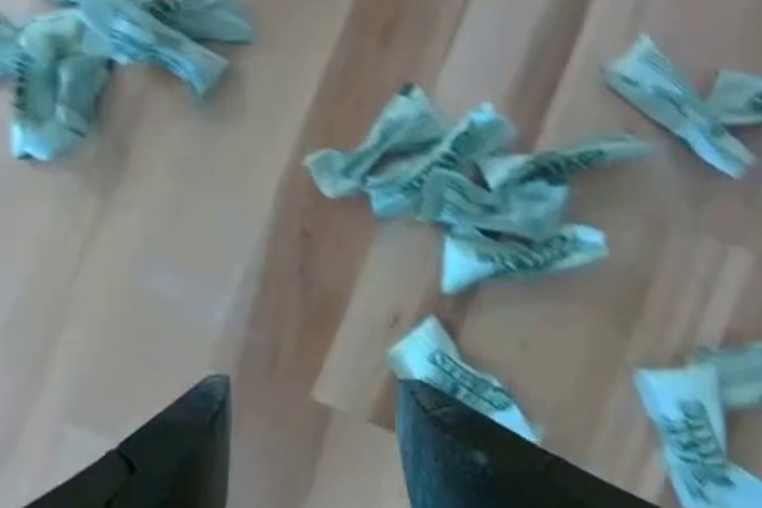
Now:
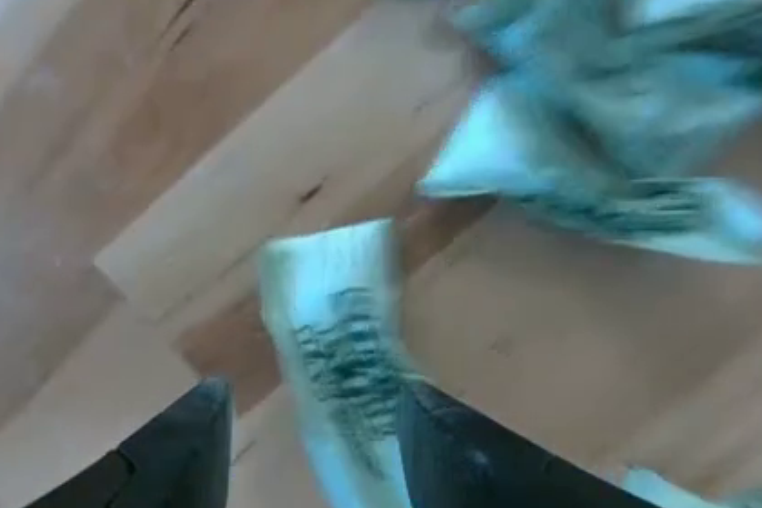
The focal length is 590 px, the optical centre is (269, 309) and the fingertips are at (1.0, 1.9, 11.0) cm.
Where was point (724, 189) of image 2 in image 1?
[573, 230]
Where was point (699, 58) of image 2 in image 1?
[529, 183]
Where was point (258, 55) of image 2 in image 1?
[339, 274]
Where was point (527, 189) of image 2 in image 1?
[490, 271]
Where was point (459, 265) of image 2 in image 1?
[481, 318]
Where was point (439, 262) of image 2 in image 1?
[470, 321]
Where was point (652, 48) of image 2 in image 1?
[506, 189]
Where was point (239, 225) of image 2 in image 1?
[371, 349]
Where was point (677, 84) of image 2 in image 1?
[526, 198]
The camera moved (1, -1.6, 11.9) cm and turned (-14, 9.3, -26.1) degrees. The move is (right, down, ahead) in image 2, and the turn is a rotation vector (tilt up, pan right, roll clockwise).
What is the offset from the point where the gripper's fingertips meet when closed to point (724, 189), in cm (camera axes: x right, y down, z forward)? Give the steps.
In image 1: (573, 230)
Lens distortion: small
With the camera's turn undone = (573, 230) rotated by (14, -9.3, 26.1) degrees = (506, 212)
Shift in x = 506 - 724 = -218 px
Pixels from centre = 506 - 269 = 237 px
Depth = (focal length * move right - pixels from centre * move ahead) / shift = (590 * 1 - 237 * 11.9) / (-218) = (590 - 2820.3) / (-218) = -2230.3 / (-218) = 10.2 cm
Right of the camera = (x - centre x) * depth / focal length = (724 - 269) * 10.2 / 590 = 7.9 cm
Down from the camera = (y - centre y) * depth / focal length = (189 - 309) * 10.2 / 590 = -2.1 cm
From the fingertips = (right, down, depth) - fingertips = (7.9, -2.1, 10.2) - (1.0, 1.9, 11.0) = (6.9, -4.0, -0.8) cm
Would closing now pinch that exact spot? no
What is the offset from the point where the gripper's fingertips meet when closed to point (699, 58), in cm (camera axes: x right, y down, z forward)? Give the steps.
In image 1: (529, 183)
Lens distortion: small
With the camera's turn undone = (529, 183) rotated by (14, -9.3, 26.1) degrees = (495, 150)
Shift in x = 495 - 699 = -204 px
Pixels from centre = 495 - 269 = 226 px
Depth = (focal length * move right - pixels from centre * move ahead) / shift = (590 * 1 - 226 * 11.9) / (-204) = (590 - 2689.4) / (-204) = -2099.4 / (-204) = 10.3 cm
Right of the camera = (x - centre x) * depth / focal length = (699 - 269) * 10.3 / 590 = 7.5 cm
Down from the camera = (y - centre y) * depth / focal length = (58 - 309) * 10.3 / 590 = -4.4 cm
From the fingertips = (right, down, depth) - fingertips = (7.5, -4.4, 10.3) - (1.0, 1.9, 11.0) = (6.5, -6.3, -0.7) cm
Would closing now pinch that exact spot? no
